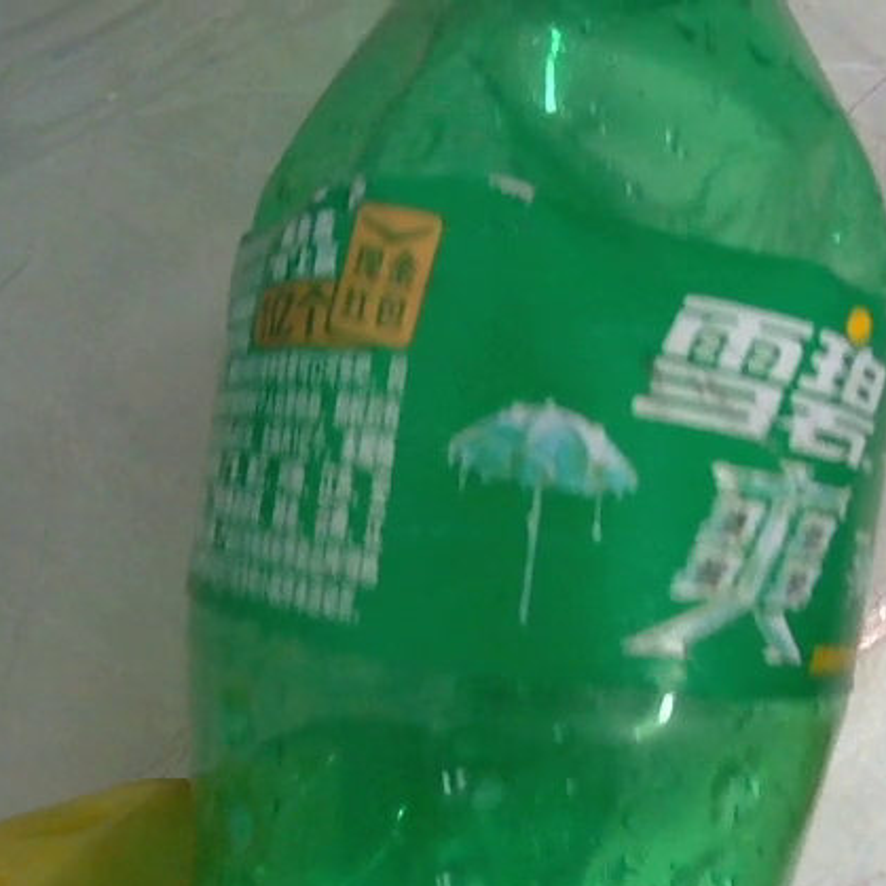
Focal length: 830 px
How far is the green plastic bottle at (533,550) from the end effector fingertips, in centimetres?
4.4
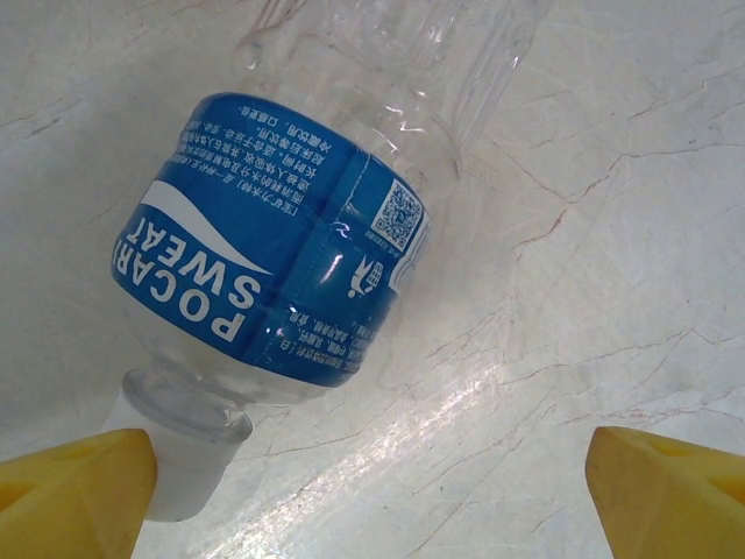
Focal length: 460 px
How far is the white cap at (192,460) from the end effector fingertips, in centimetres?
3.8
